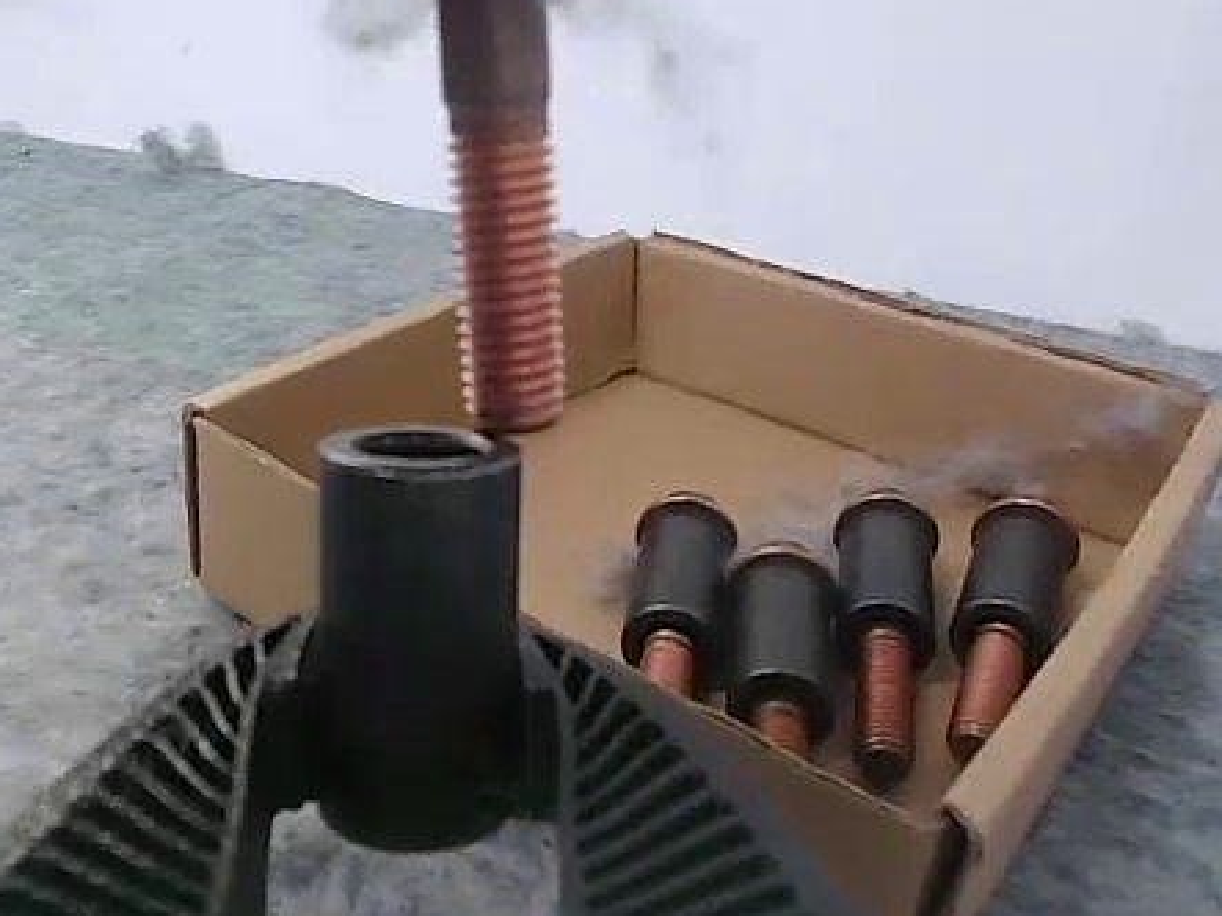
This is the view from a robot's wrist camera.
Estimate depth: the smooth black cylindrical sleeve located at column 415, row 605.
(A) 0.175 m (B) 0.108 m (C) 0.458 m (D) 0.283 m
(B) 0.108 m
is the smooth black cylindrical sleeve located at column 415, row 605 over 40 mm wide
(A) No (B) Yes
(A) No
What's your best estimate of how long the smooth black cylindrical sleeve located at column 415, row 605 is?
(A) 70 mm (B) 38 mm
(B) 38 mm
